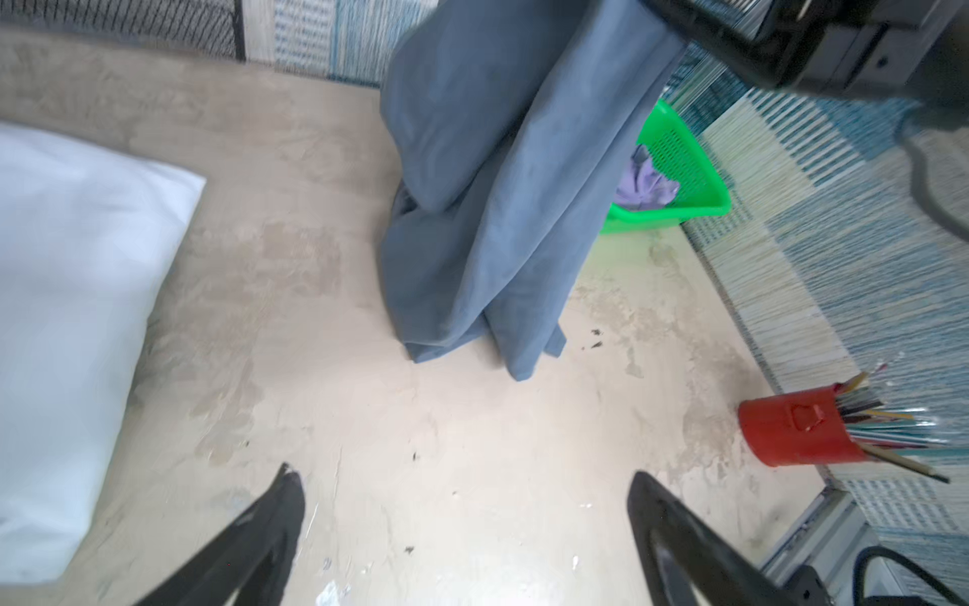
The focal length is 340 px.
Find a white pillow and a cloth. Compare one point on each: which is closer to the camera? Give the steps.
White pillow: at (96, 209), depth ≈ 24.0 cm
Cloth: at (502, 180), depth ≈ 20.3 cm
Depths: 20.3 < 24.0
Answer: cloth
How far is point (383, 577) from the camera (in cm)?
26.5
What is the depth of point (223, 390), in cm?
27.2
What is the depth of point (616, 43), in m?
0.169
